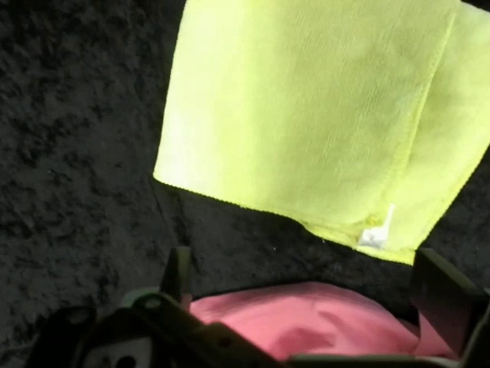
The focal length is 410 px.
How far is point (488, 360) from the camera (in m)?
0.086
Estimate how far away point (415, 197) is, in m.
0.272
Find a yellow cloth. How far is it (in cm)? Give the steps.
Location: (313, 113)
Opposite edges: (176, 44), (484, 152)
Size in pixels = √((484 − 176)² + (152 − 44)²) = 326 px
Actual size ≈ 20.6 cm
Distance from the camera = focal length × actual size ÷ size in pixels = 410 × 20.6 ÷ 326 = 25.9 cm
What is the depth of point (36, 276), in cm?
33.3
